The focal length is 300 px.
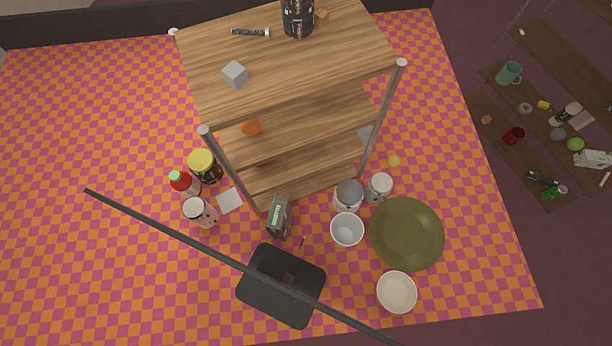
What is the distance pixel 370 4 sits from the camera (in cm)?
119.5

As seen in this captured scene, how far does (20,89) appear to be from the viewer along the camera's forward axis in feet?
3.682

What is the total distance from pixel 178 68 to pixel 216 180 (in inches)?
20.27

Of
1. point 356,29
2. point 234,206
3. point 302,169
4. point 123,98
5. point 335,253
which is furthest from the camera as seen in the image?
point 123,98

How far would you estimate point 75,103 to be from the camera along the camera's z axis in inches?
42.98

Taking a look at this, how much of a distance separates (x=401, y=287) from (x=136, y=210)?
32.57 inches

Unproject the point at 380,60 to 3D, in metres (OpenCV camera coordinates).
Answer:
(0.122, -0.184, 0.488)

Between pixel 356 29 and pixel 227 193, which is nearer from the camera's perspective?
pixel 356 29

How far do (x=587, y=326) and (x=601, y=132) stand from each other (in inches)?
48.18

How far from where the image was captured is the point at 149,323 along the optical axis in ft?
2.652

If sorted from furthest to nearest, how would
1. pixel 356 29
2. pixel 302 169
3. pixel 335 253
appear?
pixel 335 253 → pixel 302 169 → pixel 356 29

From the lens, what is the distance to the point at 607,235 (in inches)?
66.08

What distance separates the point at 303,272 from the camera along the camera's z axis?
840mm

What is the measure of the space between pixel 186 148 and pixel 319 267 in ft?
1.929

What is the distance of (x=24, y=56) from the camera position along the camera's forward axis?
3.884 ft

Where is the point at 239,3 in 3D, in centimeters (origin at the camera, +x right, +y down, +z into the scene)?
(-24.9, -64.1, 112.6)

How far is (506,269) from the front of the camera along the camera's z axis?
0.842 meters

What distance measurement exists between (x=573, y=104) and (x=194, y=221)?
1825mm

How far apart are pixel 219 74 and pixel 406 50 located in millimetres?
909

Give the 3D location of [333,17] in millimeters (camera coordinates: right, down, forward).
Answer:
(49, -275, 528)

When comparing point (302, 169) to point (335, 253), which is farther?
point (335, 253)

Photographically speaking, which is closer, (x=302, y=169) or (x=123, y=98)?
(x=302, y=169)

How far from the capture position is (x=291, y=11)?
458mm
